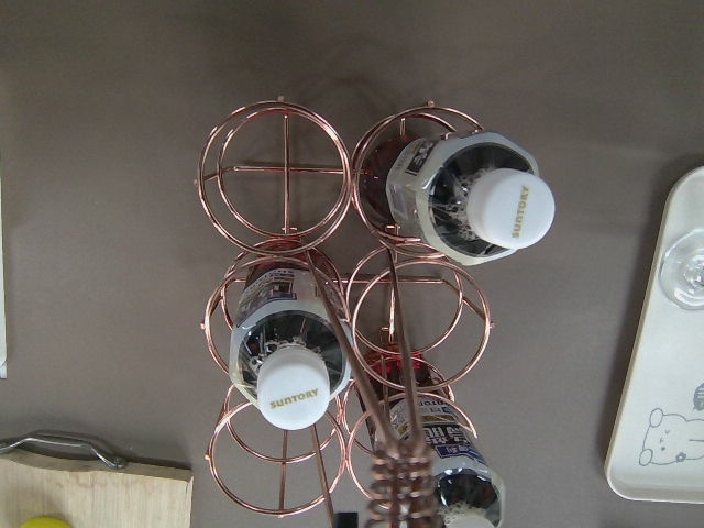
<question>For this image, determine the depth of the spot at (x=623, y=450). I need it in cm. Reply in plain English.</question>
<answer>The spot at (x=623, y=450) lies at roughly 46.9 cm from the camera.</answer>
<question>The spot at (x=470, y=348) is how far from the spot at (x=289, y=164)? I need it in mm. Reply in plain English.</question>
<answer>As the crow flies, the spot at (x=289, y=164) to the spot at (x=470, y=348) is 217 mm.</answer>
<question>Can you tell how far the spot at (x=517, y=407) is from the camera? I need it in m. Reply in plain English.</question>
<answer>The spot at (x=517, y=407) appears at a camera distance of 0.457 m.</answer>
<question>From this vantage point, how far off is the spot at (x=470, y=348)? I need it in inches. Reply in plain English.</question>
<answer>Looking through the camera, the spot at (x=470, y=348) is about 17.4 in away.</answer>
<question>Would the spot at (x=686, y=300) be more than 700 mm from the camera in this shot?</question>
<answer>no</answer>
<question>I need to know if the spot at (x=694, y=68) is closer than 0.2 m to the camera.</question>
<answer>no</answer>
